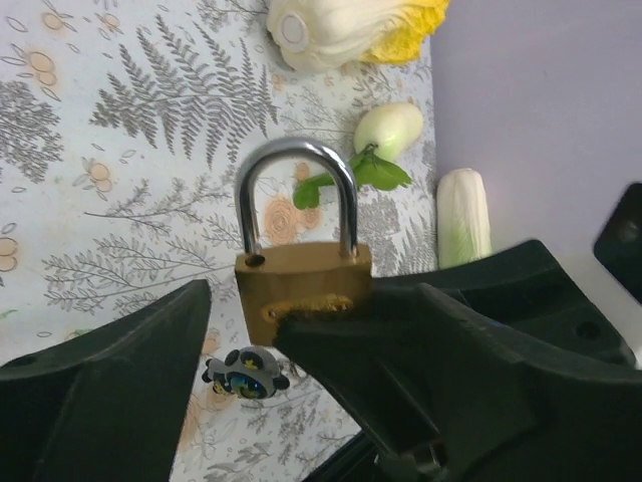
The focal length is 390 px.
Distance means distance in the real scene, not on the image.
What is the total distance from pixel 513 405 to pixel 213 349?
23.8 centimetres

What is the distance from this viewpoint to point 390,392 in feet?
0.505

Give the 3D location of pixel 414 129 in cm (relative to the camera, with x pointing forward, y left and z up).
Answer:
(43.7, -11.3, 12.9)

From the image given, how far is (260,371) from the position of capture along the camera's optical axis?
0.180 metres

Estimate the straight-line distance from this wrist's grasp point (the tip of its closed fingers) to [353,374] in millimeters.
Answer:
36

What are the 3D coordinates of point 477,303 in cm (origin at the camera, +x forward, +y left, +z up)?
(16.9, -7.1, -2.5)

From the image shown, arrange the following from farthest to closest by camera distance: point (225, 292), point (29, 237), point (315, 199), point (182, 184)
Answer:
point (315, 199) → point (225, 292) → point (182, 184) → point (29, 237)

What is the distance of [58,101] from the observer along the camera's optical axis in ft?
0.677

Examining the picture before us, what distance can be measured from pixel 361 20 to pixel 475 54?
0.389 metres

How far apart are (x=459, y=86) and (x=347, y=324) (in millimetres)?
605

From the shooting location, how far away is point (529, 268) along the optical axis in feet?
0.554

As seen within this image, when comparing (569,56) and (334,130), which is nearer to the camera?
(334,130)

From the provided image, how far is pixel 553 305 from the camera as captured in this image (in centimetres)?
16.2

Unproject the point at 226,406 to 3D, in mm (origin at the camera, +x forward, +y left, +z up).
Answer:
(290, 64, -120)

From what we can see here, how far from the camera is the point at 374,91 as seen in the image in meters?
0.472

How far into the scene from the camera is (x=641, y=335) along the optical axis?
1.694 ft

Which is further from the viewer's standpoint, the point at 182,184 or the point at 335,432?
the point at 335,432

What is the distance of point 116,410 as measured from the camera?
0.083m

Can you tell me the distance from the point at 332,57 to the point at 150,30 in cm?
13.9

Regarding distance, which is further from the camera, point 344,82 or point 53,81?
point 344,82

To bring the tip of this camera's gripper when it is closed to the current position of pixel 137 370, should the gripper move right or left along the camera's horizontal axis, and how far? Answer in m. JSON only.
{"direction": "left", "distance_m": 0.040}

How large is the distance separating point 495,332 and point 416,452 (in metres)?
0.096

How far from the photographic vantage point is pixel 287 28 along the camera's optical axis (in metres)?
0.307

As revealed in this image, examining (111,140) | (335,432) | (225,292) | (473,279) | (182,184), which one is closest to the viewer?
(473,279)

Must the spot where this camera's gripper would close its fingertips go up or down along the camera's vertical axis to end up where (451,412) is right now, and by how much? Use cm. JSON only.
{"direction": "down", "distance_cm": 2.9}

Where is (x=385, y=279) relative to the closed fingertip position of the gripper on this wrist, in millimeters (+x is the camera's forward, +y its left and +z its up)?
(18, -32, 3)
